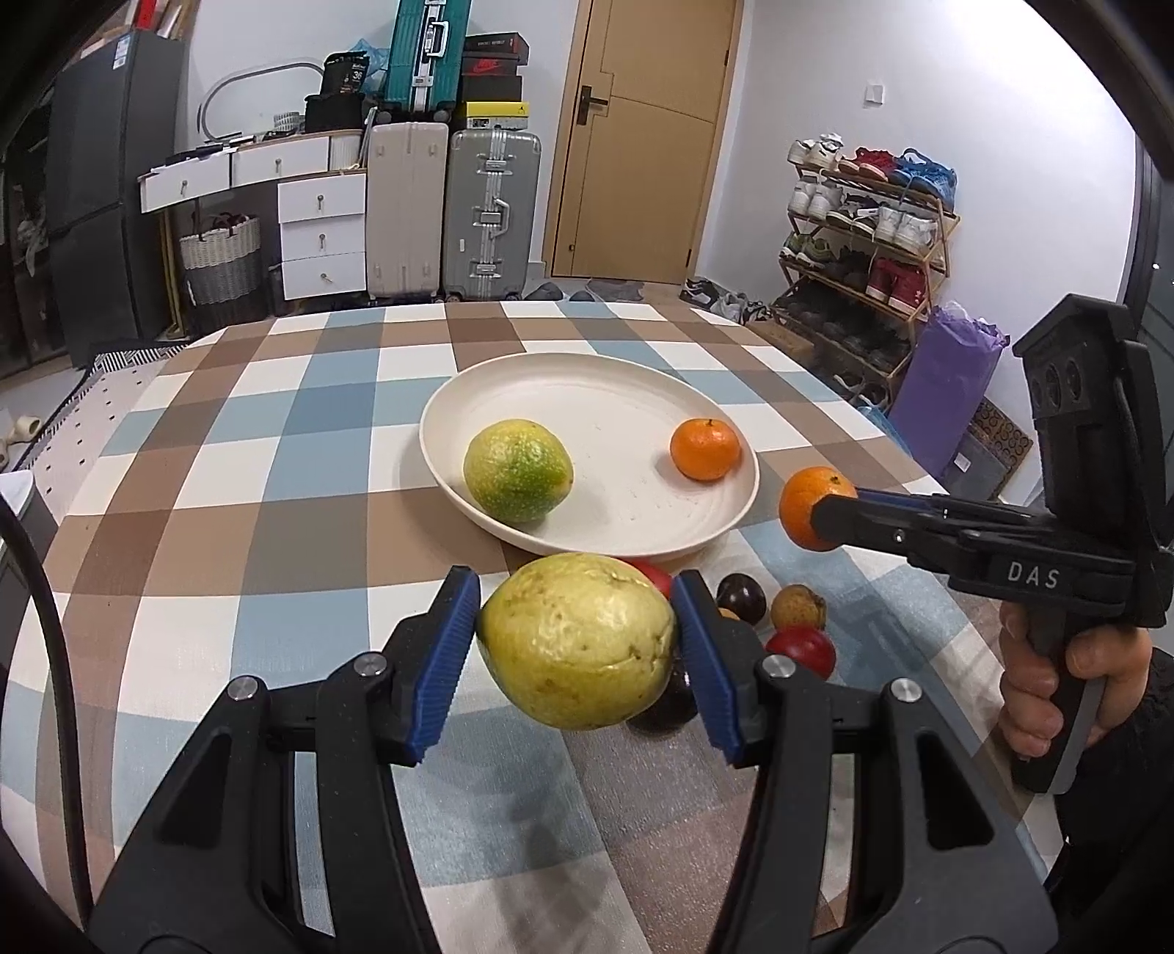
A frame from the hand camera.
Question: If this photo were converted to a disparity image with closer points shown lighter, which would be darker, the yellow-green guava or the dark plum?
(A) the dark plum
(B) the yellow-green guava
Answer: (A) the dark plum

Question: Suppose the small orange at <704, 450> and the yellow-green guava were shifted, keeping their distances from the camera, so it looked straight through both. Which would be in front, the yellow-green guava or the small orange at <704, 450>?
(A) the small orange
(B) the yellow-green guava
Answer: (B) the yellow-green guava

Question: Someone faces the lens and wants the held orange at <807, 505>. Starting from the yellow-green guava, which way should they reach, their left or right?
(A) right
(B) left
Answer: (B) left

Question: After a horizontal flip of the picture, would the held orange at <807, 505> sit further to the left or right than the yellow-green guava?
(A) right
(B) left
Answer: (B) left

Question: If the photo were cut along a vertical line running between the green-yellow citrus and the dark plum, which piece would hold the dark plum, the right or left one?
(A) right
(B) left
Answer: (A) right

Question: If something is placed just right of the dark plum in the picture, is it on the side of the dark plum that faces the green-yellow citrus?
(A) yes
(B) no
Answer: (B) no

